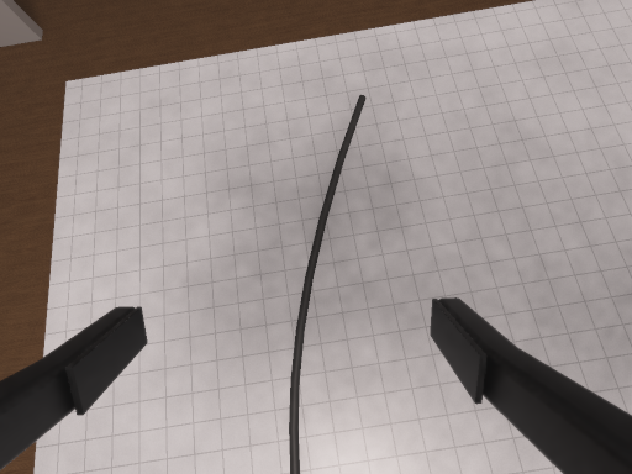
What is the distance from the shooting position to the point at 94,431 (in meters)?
0.237

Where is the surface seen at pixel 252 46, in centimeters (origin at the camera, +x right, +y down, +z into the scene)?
(-29.7, -89.0, 149.0)

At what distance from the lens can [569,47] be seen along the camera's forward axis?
1.001 ft

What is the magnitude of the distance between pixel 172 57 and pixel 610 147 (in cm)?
171.8

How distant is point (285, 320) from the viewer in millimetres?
251

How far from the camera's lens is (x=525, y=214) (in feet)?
0.862

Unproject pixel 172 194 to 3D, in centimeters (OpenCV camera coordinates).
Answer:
(-12.9, -3.8, 28.7)

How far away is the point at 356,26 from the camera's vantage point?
1487mm

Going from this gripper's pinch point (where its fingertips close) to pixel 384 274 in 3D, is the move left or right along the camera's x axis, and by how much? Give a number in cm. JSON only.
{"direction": "right", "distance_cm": 6.4}

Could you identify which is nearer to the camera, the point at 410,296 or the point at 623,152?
the point at 410,296

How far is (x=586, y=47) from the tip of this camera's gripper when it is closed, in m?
0.391

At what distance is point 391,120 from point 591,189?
176 millimetres

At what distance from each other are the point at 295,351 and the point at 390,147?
0.627 ft

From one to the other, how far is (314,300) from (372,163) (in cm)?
13.0

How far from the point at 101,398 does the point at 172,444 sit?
0.066m

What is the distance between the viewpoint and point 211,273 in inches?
10.41

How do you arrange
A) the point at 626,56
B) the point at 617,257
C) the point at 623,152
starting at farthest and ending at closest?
the point at 626,56 → the point at 623,152 → the point at 617,257

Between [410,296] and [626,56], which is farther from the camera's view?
[626,56]

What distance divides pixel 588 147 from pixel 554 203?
0.063 m

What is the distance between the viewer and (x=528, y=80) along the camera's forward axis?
29.8 centimetres

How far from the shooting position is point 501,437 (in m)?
0.220

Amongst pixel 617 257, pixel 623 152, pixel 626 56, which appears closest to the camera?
pixel 617 257

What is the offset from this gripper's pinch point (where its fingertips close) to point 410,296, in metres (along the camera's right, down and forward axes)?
(0.083, 0.018, 0.141)

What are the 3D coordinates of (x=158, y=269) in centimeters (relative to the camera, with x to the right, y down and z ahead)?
(-13.2, 2.7, 26.8)

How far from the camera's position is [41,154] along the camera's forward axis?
1.392 metres
